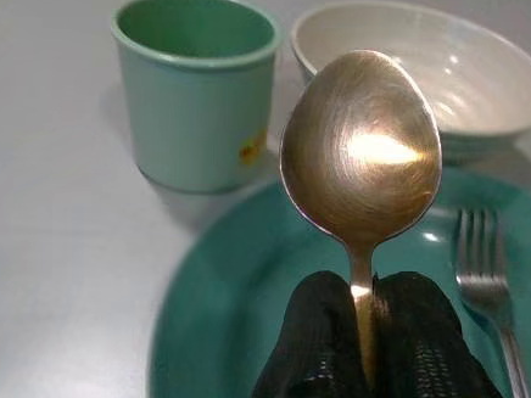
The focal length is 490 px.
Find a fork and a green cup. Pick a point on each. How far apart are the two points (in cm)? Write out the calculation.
Fork: pixel (480, 274), depth: about 23.4 cm
Green cup: pixel (216, 124), depth: about 22.9 cm
Offset across the image: about 14.3 cm
Depth offset = 23.4 - 22.9 = 0.5 cm
Total distance = sqrt(offset across the image^2 + depth offset^2) = sqrt(14.3^2 + 0.5^2) = 14.3 cm
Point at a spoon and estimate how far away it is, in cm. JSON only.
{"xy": [362, 149], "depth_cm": 12.6}
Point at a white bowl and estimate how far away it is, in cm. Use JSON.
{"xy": [486, 90], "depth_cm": 32.5}
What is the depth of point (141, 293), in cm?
21.6
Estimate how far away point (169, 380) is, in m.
0.169
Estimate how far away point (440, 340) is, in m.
0.072
